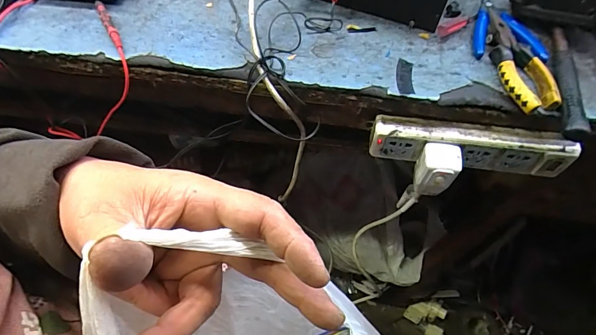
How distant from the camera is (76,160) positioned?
0.23 meters

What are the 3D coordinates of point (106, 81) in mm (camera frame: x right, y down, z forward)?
(-221, -100, 424)

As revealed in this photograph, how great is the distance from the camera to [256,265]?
20.9 cm

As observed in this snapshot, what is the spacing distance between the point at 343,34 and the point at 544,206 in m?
0.41

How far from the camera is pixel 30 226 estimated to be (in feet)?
0.70

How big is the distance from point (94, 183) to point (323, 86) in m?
0.24

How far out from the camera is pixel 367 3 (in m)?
0.44

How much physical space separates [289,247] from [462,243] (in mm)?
606

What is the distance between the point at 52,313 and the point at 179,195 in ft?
0.51

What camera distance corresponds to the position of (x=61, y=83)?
442 mm

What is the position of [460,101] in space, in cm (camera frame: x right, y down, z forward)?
(16.6, -6.8, 37.5)

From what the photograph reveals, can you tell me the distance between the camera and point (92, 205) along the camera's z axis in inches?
7.23

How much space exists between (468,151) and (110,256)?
0.37 meters

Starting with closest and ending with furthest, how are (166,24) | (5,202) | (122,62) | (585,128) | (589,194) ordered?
(5,202) → (585,128) → (122,62) → (166,24) → (589,194)

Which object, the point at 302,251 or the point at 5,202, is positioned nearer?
the point at 302,251

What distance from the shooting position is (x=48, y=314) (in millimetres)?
257

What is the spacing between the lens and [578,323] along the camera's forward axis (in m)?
0.98

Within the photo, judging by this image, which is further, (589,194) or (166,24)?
(589,194)

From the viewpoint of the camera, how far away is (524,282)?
1.01 m

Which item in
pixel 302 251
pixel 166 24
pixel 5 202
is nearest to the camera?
pixel 302 251

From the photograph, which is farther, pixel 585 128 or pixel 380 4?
pixel 380 4

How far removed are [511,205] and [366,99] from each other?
333 mm

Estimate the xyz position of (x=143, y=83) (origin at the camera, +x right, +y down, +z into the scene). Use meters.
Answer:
(-0.175, -0.095, 0.414)
